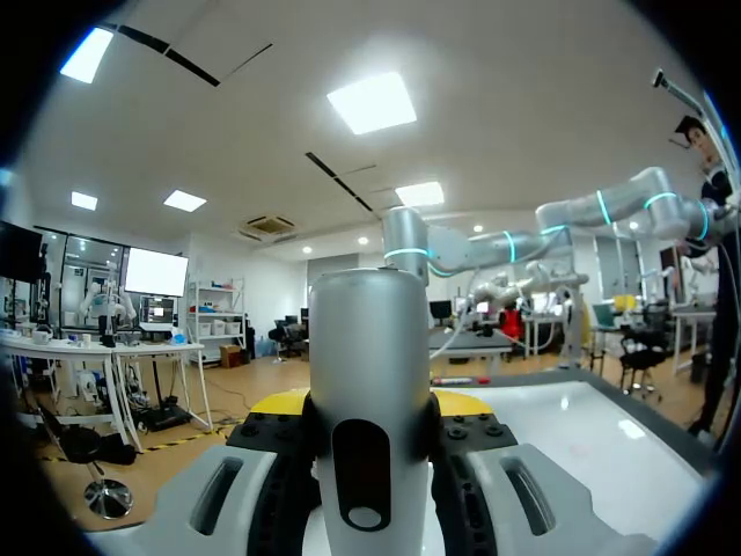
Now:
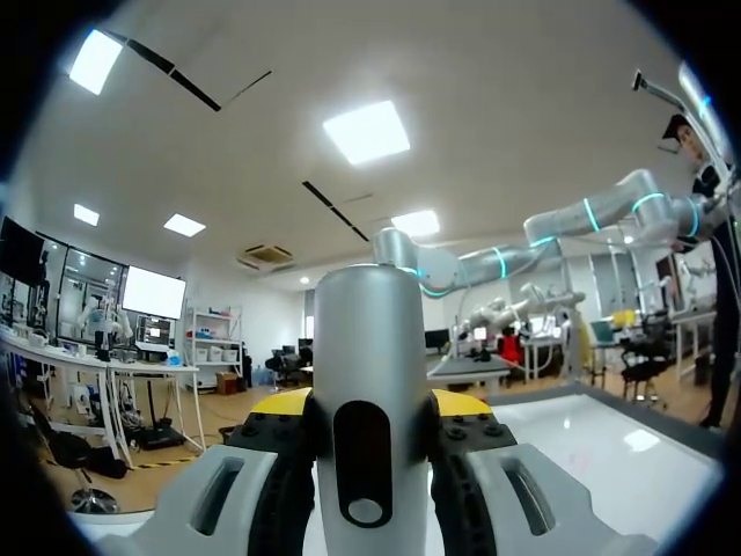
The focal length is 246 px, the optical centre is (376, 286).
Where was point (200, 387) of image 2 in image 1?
[205, 362]
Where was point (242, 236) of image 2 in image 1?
[244, 208]
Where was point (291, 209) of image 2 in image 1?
[293, 179]
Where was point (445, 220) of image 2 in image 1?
[451, 192]
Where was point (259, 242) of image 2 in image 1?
[261, 214]
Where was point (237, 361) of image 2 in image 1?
[241, 334]
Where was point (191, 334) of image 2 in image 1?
[194, 309]
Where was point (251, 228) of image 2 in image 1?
[253, 200]
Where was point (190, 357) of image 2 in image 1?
[194, 332]
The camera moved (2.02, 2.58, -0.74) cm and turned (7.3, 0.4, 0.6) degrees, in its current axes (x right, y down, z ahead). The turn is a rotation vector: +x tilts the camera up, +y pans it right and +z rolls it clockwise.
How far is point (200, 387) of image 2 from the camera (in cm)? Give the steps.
Same point in image 1: (205, 362)
Lens distortion: too large to triangulate
Estimated depth ≈ 321.4 cm
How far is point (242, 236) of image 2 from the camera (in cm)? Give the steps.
Same point in image 1: (244, 208)
Lens distortion: too large to triangulate
Estimated depth ≈ 344.0 cm
